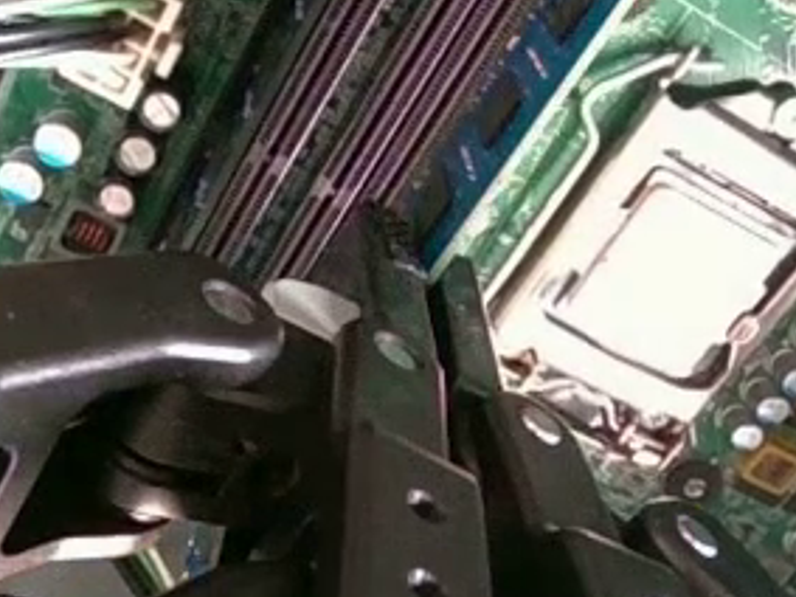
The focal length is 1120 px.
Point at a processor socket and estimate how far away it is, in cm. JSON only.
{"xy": [701, 226], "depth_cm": 19.5}
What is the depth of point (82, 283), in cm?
10.8
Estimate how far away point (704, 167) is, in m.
0.192
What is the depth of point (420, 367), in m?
0.130
